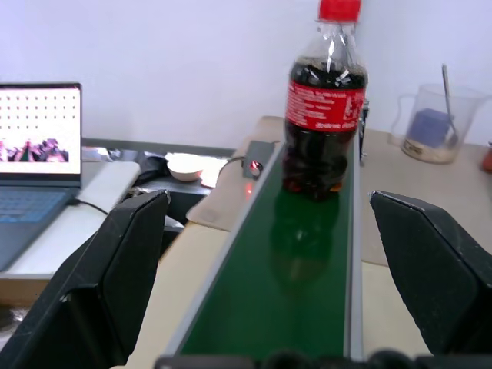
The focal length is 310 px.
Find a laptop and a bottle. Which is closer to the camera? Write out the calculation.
Laptop: pixel (40, 114), depth ≈ 67.1 cm
Bottle: pixel (328, 77), depth ≈ 22.8 cm
Depths: 22.8 < 67.1
Closer: bottle
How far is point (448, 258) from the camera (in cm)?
6.8
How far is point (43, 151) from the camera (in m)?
0.683
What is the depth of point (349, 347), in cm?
14.9
